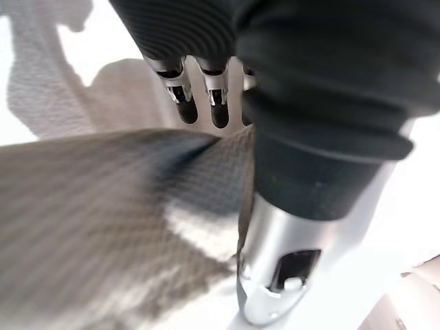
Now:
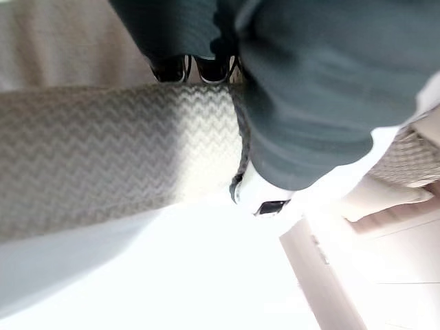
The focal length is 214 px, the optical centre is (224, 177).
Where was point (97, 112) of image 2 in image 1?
moved
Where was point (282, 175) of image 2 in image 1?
moved
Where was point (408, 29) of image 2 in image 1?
out of view
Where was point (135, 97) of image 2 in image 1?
moved
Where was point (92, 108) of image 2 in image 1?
moved
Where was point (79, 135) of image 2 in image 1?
moved
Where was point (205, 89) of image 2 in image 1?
moved
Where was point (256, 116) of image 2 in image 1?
on the gripper
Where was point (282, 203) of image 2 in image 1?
on the gripper
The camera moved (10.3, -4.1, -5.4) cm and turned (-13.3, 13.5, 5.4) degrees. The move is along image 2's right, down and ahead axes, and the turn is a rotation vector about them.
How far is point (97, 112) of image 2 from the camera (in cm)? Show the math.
In image 1: it moved, so can't triangulate
Estimated depth ≈ 6.3 cm
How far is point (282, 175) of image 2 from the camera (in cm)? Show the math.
In image 1: it moved, so can't triangulate
Estimated depth ≈ 8.2 cm
